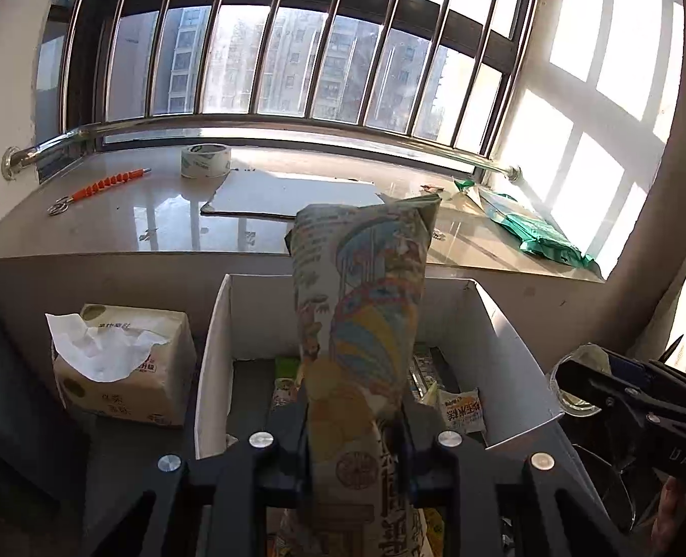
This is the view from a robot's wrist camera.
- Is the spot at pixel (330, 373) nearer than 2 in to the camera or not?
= Nope
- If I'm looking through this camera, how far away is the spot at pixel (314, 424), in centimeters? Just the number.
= 7.8
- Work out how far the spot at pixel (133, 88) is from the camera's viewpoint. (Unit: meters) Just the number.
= 0.512
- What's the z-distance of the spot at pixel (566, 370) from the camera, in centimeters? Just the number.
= 13.9
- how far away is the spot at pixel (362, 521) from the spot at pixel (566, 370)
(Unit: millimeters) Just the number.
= 142
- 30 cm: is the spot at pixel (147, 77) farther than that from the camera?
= Yep
